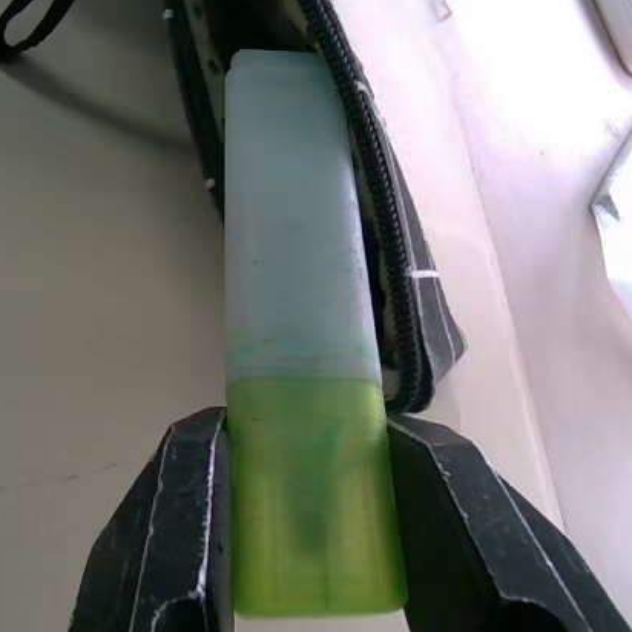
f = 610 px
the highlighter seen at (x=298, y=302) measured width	24 mm.
